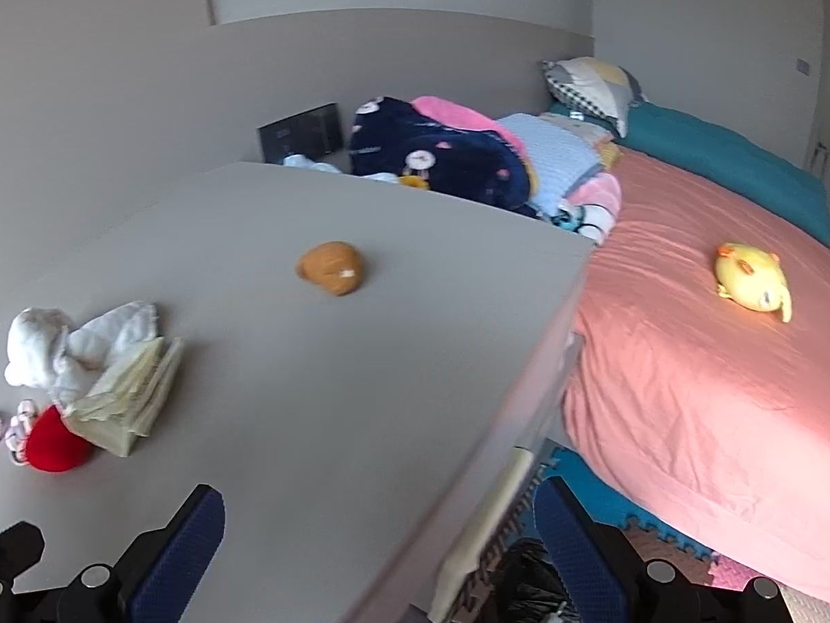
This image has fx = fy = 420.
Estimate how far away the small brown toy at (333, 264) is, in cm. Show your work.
Physical span ≈ 3.4 cm
Edges: (322, 287), (345, 242)
Span in the image = √((345 - 322)² + (287 - 242)²) = 51 px
Distance from the camera = focal length × physical span / span in the image = 420 × 3.4 / 51 = 28.0 cm
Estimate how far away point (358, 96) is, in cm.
65.9
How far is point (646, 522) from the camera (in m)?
0.839
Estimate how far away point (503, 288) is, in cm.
28.1
